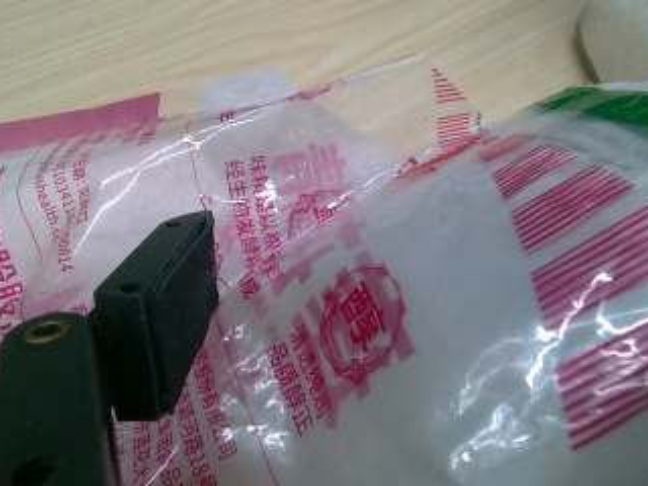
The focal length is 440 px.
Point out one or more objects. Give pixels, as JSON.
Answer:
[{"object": "plastic bag", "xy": [462, 304]}]

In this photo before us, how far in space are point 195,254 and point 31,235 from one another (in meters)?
0.051

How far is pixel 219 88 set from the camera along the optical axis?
18.4 cm

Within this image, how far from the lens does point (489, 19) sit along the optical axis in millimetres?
204

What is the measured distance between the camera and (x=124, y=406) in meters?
0.072

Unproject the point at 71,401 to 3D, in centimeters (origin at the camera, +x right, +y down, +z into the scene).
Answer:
(-3.2, 2.0, 5.6)

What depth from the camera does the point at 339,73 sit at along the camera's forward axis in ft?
0.612

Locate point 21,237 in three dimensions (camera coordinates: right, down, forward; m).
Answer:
(-0.074, -0.001, 0.107)

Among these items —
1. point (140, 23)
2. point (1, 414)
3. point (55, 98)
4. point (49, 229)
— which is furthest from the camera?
point (140, 23)

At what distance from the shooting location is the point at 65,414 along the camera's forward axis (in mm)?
54

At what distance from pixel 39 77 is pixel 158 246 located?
157mm

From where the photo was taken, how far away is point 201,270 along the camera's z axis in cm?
8.8

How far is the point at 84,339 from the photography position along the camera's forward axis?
6.8 centimetres

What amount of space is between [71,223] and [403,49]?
0.153m

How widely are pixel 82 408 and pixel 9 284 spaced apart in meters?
0.067

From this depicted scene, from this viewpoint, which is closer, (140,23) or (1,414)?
(1,414)

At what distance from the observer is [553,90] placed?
18.0 cm

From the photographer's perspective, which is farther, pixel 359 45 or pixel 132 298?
pixel 359 45
